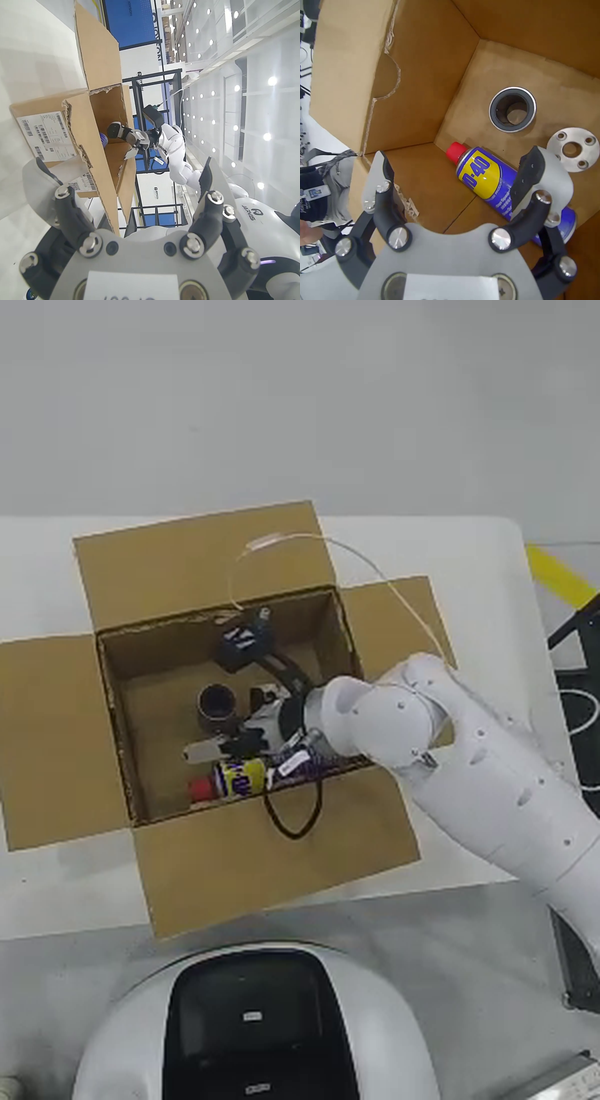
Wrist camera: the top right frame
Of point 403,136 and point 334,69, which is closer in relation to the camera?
point 334,69

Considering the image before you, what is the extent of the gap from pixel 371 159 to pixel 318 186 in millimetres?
853

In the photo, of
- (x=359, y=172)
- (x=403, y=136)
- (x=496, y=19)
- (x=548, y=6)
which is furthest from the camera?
(x=403, y=136)

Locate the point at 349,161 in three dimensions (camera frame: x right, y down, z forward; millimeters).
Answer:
(-575, 71, 780)

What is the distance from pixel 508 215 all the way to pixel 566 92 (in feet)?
0.61

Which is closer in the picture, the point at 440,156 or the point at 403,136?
the point at 403,136

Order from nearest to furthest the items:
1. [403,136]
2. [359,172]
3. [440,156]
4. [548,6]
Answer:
[548,6]
[359,172]
[403,136]
[440,156]

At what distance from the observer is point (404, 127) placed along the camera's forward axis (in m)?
0.22

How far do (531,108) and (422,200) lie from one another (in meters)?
0.17

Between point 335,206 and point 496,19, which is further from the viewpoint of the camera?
point 335,206

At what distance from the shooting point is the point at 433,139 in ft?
1.00

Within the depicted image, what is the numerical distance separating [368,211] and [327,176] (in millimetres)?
957

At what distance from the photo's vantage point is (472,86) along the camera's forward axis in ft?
0.78

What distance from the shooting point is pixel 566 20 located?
0.09 meters

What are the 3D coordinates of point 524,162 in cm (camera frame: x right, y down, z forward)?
(5.3, 0.9, 9.4)

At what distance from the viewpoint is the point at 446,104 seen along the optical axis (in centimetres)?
26.1

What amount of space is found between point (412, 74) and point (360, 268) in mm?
189

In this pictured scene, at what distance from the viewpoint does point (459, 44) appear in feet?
0.64

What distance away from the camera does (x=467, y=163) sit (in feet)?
0.66

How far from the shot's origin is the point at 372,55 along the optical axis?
136mm

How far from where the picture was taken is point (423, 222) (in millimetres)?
147

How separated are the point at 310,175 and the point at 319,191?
109mm

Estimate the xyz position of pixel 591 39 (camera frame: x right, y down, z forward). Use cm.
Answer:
(12.0, -9.4, 9.3)
